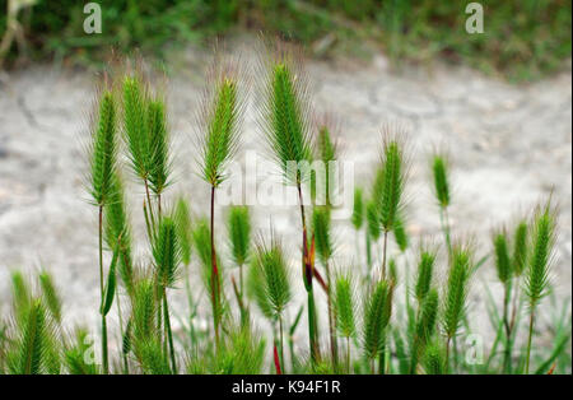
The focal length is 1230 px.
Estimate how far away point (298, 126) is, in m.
0.661
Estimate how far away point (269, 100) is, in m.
0.662
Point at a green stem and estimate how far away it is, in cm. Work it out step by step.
Pixel: (308, 285)
Opposite edges: (299, 184), (315, 363)
Size in pixels = sqrt((315 - 299)^2 + (363 - 184)^2) = 180 px
Physical size: about 10.5 cm
Distance from the camera = focal length * physical size / size in pixels = 1230 * 10.5 / 180 = 71.8 cm
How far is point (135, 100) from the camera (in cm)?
65.6
